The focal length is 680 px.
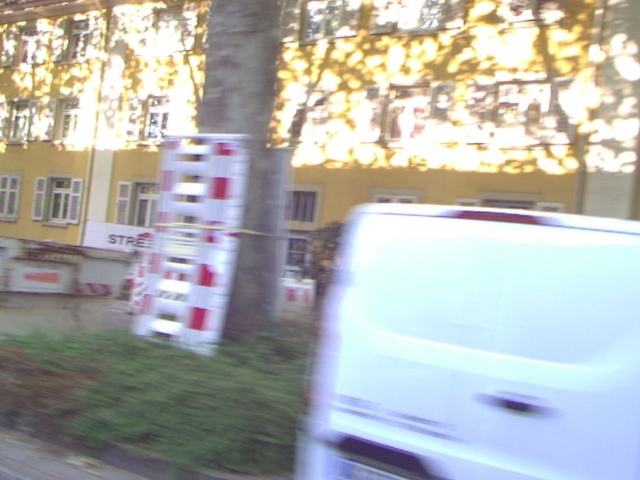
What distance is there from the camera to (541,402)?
9.39 feet

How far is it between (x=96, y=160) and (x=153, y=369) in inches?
797

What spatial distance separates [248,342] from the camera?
6.27m

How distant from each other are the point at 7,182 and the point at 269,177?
914 inches

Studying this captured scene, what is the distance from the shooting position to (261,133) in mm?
6561

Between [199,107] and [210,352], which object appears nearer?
[210,352]

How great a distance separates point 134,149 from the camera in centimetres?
2331

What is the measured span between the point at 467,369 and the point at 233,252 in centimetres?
359

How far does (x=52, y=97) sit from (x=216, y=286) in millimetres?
22399

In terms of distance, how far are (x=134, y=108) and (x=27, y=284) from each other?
15.8 m

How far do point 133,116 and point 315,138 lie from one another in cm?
739

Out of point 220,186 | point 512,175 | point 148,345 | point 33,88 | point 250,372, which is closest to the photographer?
point 250,372

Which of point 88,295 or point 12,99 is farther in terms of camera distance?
point 12,99

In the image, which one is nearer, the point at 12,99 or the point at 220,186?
the point at 220,186

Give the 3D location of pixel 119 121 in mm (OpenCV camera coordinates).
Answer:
(-7038, -3975, 23783)

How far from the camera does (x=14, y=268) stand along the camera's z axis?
8.41 m

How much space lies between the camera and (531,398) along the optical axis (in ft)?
9.40

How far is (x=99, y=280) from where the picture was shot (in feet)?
31.8

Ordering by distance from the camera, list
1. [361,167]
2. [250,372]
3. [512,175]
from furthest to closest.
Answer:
[361,167] → [512,175] → [250,372]

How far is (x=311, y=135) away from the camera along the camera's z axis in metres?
19.9

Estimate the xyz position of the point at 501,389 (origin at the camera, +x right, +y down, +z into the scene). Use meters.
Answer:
(0.79, 0.63, 2.95)

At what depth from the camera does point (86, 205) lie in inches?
949

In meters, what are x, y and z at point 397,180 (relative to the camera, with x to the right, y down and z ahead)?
(2.05, -1.52, 18.23)
